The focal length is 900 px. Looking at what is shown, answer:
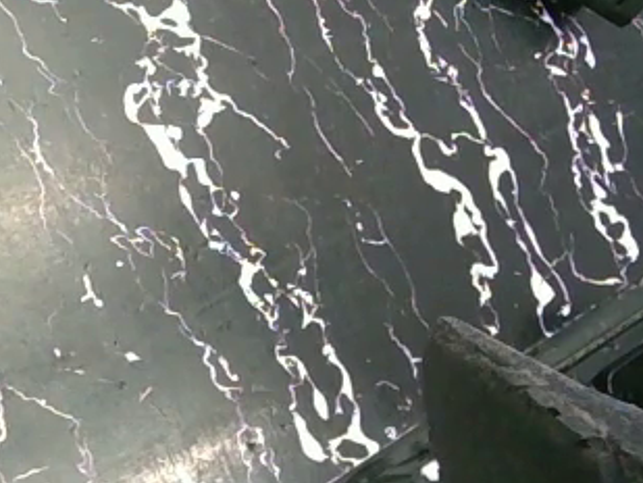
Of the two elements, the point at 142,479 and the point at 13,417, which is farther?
the point at 142,479

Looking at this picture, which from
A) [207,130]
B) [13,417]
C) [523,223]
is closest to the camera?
[13,417]

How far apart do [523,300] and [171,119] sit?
22.8 centimetres

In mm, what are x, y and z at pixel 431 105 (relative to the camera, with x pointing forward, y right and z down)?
(530, 60, -78)

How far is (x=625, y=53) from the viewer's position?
629 mm

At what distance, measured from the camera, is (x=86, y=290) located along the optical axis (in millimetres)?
396

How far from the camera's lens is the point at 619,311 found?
57.2cm

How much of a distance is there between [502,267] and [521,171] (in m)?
0.063

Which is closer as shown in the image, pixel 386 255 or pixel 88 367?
pixel 88 367

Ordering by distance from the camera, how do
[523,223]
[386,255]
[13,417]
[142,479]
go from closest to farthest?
[13,417] < [142,479] < [386,255] < [523,223]

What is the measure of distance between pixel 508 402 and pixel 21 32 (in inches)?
13.83

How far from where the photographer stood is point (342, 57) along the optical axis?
1.654ft

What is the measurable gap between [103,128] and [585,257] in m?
0.303

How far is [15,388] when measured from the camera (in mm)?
370

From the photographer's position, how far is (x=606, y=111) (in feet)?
1.989

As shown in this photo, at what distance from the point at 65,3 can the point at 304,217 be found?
0.528ft

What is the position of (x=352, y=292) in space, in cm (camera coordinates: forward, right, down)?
(47.3, 1.4, 2.6)

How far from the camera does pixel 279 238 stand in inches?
17.97

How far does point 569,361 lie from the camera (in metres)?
0.542

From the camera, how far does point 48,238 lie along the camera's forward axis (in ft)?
1.287

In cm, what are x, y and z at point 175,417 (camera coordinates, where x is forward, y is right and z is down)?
(40.7, -6.7, 8.0)

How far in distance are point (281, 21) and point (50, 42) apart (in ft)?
0.434
